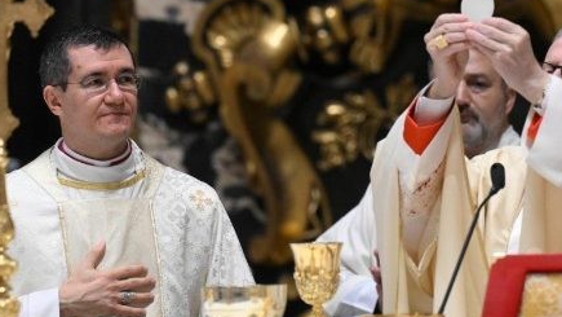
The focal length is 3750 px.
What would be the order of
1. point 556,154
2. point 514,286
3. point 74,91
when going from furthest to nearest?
point 74,91 > point 556,154 > point 514,286

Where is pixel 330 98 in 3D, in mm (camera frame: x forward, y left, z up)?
(14650, -192, 232)

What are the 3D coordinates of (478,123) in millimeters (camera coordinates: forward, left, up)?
(11159, -589, 104)

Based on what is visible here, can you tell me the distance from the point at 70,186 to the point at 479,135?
5.59 feet

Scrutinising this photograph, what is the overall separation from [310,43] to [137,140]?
0.76 metres

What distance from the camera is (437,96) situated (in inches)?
312

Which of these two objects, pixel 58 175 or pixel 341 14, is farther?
pixel 341 14

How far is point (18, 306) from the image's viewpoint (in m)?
6.09

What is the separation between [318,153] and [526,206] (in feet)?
22.0

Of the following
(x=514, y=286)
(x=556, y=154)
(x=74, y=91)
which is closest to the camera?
(x=514, y=286)

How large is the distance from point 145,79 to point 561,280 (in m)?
8.56

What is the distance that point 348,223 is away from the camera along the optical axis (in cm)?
1250

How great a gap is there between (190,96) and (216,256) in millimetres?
4506

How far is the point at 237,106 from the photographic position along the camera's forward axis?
14349 mm

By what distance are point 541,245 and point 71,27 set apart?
7.69 ft

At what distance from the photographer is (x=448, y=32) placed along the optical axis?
7484 millimetres

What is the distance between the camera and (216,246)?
9.85 metres

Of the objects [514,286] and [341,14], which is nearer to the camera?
[514,286]

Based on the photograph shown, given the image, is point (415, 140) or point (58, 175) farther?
point (58, 175)

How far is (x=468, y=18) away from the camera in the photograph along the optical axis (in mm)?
7452

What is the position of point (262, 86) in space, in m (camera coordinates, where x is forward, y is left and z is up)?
(14.37, 0.07, 0.28)

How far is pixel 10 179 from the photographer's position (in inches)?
390

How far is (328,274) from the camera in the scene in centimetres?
673
